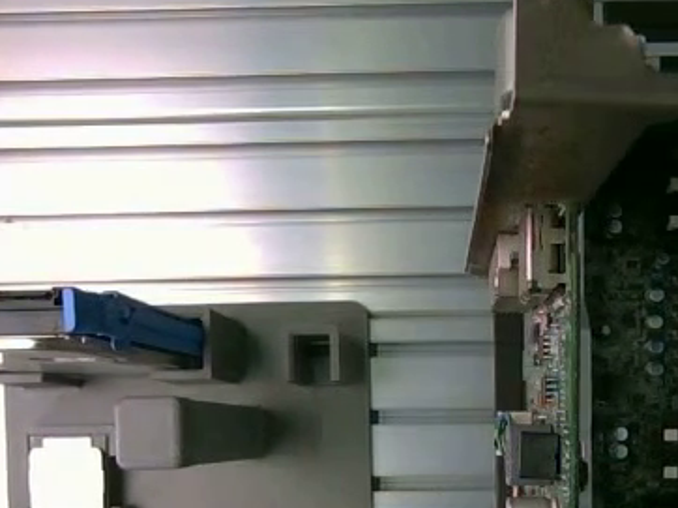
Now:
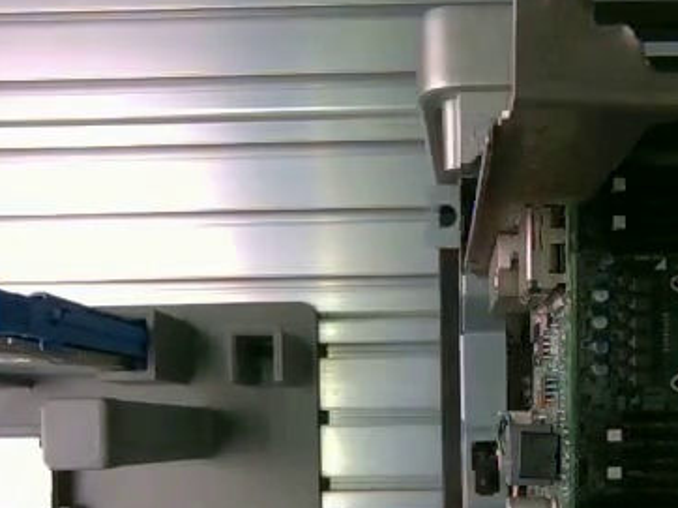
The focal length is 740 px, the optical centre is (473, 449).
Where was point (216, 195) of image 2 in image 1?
[263, 195]
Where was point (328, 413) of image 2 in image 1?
[379, 413]
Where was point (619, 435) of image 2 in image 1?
[675, 435]
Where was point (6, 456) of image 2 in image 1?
[57, 456]
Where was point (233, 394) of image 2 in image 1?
[284, 393]
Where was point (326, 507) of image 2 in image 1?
[378, 506]
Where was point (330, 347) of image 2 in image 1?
[381, 346]
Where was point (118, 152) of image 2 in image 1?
[169, 151]
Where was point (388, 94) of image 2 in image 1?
[440, 93]
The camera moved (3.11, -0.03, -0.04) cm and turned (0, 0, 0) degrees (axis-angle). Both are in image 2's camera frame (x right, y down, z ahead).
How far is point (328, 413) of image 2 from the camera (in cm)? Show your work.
In image 1: (379, 413)
Lens distortion: small
With the camera's turn undone = (379, 413) rotated by (0, 0, 0) degrees = (379, 413)
Parallax in x = 379 - 328 = 51 px
Pixels from centre = 379 - 473 = -94 px
Depth = (focal length * move right - pixels from centre * move ahead) / parallax = (740 * 3.11 - (-94) * (-0.04)) / 51 = (2301.4 - 3.76) / 51 = 2297.64 / 51 = 45.1 cm
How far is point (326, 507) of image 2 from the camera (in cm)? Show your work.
In image 1: (378, 506)
Lens distortion: small
With the camera's turn undone = (378, 506) rotated by (0, 0, 0) degrees = (378, 506)
Parallax in x = 378 - 326 = 52 px
Pixels from centre = 378 - 473 = -95 px
Depth = (focal length * move right - pixels from centre * move ahead) / parallax = (740 * 3.11 - (-95) * (-0.04)) / 52 = (2301.4 - 3.8) / 52 = 2297.6 / 52 = 44.2 cm
